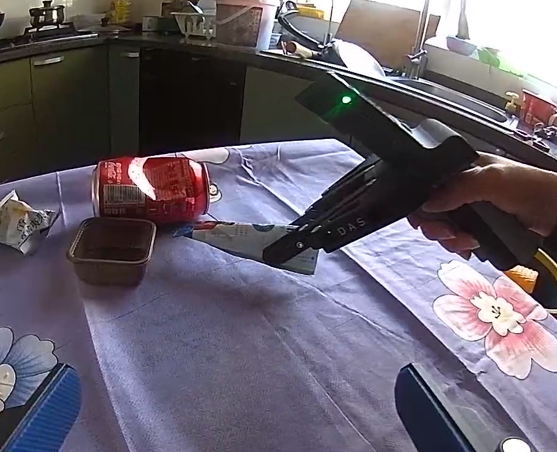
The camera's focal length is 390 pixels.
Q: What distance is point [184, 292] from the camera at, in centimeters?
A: 29.8 centimeters.
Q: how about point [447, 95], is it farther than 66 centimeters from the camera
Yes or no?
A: Yes.
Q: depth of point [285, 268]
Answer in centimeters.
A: 33.5 centimeters.
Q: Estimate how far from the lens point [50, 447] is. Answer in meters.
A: 0.077 meters.
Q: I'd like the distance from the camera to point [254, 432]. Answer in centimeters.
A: 20.4 centimeters.
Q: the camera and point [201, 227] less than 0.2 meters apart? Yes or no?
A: No.
